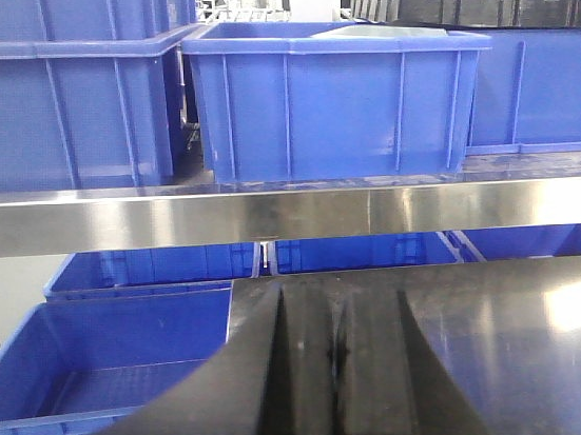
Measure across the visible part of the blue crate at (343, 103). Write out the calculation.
Physical span ≈ 32.6 cm
Edge pixels: (197, 103), (470, 103)
Apparent span = 470 - 197 = 273 px
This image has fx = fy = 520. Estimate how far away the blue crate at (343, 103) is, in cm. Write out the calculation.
Distance = focal length × physical span / apparent span = 520 × 32.6 / 273 = 62.1 cm
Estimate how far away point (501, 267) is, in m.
0.623
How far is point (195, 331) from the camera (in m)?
1.139
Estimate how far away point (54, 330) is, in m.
1.102
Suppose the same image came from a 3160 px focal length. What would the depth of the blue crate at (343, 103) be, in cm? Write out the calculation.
Distance = focal length × physical span / apparent span = 3160 × 32.6 / 273 = 377.3 cm
